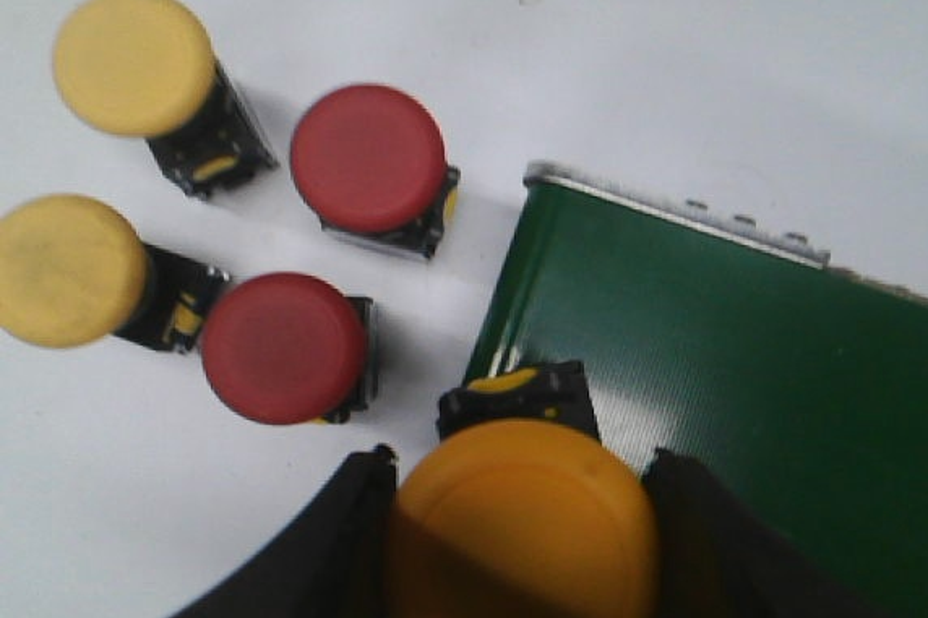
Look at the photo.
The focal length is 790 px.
**Question:** If the outer yellow button near (73, 260) were in the middle of the frame, which direction, left or right, would the camera turn to put the red button near (283, 341) there instead?
**Answer:** right

**Question:** In pixel coordinates, is x of the red button near (283, 341) minus x of the outer yellow button near (73, 260) negative or positive?
**Answer:** positive

